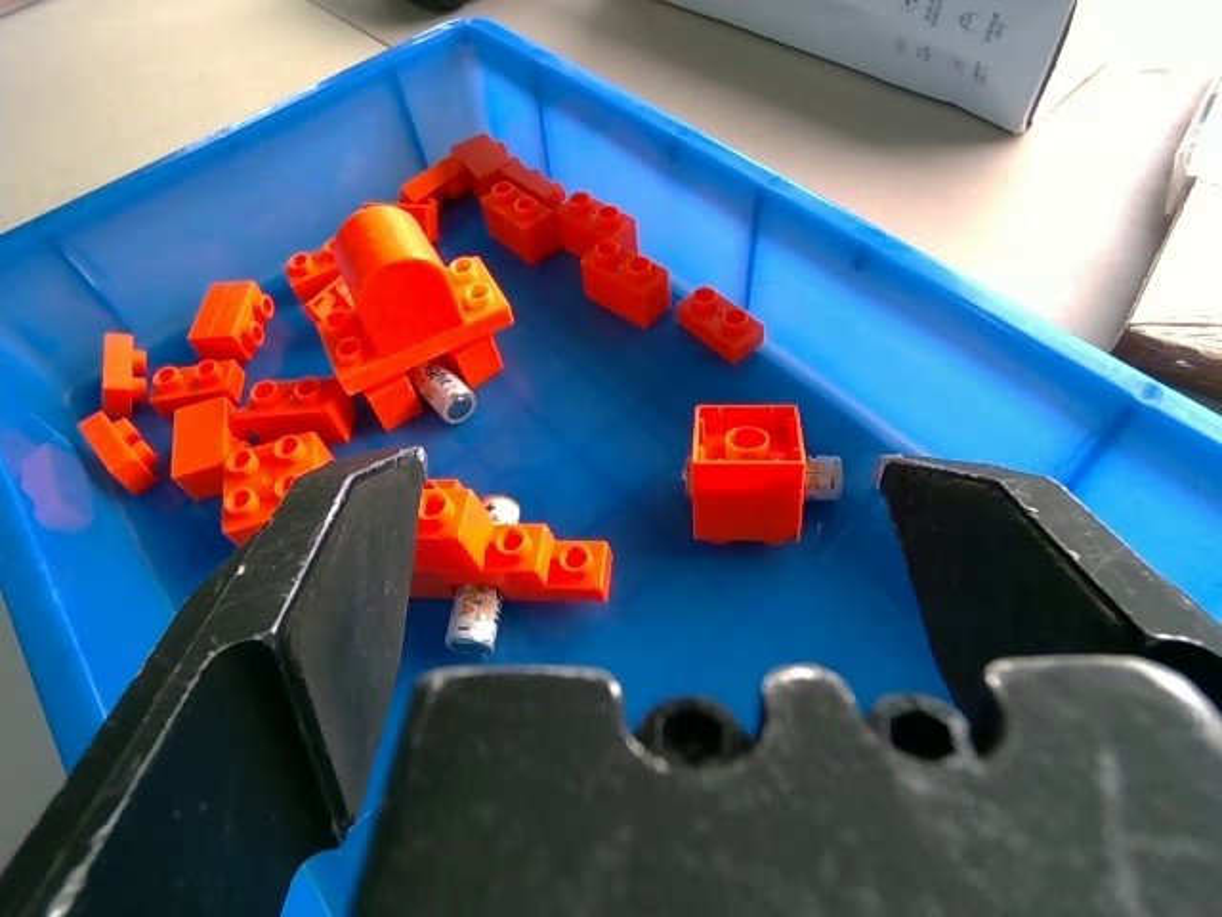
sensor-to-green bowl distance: no green bowl visible
round-topped brick pixel: (405, 291)
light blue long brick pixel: not in this picture
